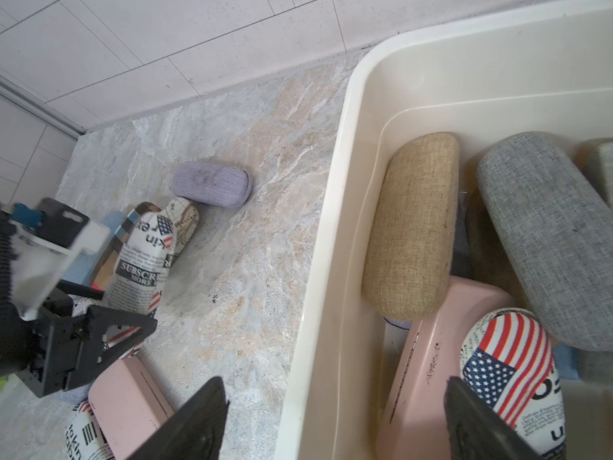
Does a 10 cm opening suffice to grasp the purple case across its width?
Answer:
Yep
